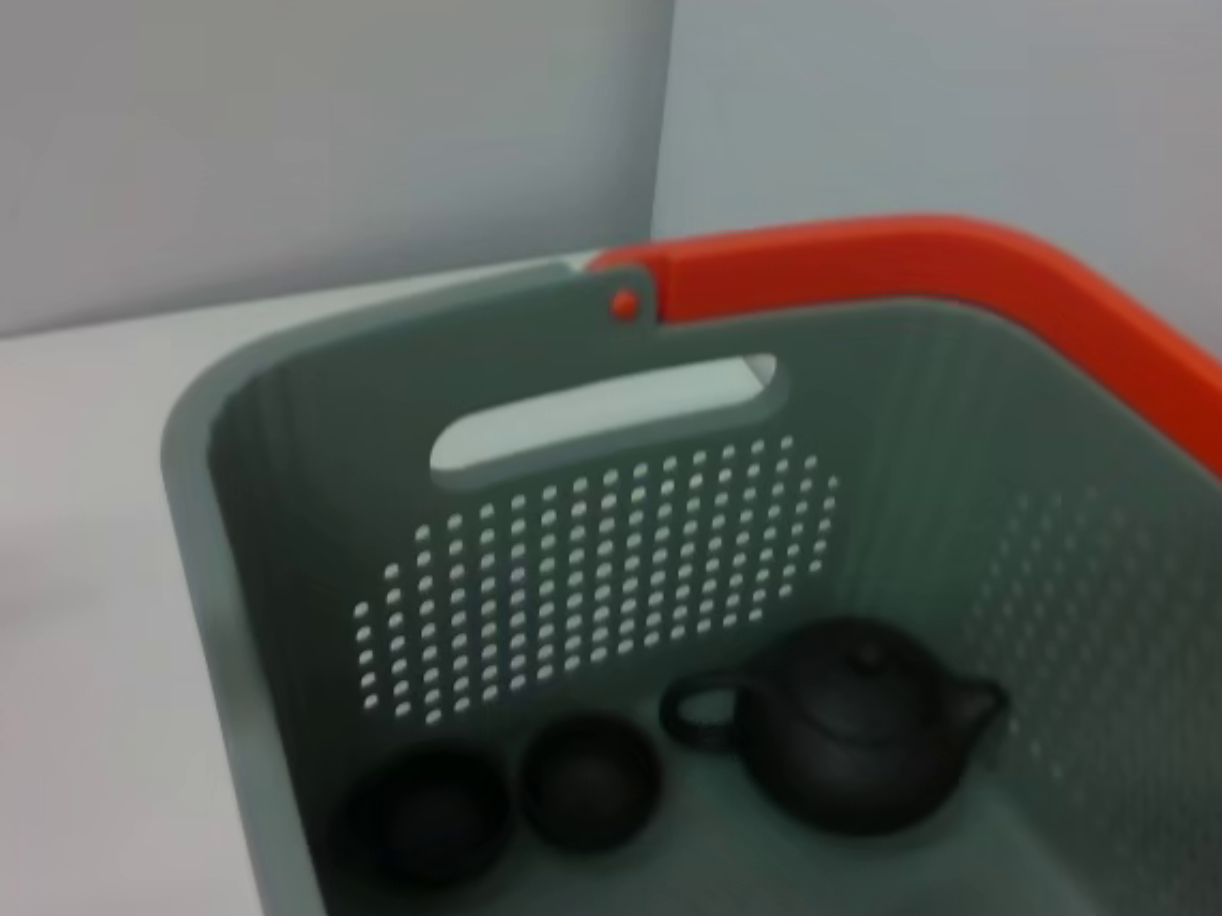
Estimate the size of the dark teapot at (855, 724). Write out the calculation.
Actual span ≈ 7.9 cm
Edge pixels: (751, 659), (953, 786)
Span in pixels = √((953 − 751)² + (786 − 659)²) = 239 px
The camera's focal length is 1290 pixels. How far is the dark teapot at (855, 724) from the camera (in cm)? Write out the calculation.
Distance from the camera = focal length × actual span / span in pixels = 1290 × 7.9 / 239 = 42.6 cm
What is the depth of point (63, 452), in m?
0.54
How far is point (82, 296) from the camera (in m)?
0.58
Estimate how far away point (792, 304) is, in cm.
38.1
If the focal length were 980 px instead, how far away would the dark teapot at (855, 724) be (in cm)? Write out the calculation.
Distance from the camera = focal length × actual span / span in pixels = 980 × 7.9 / 239 = 32.4 cm
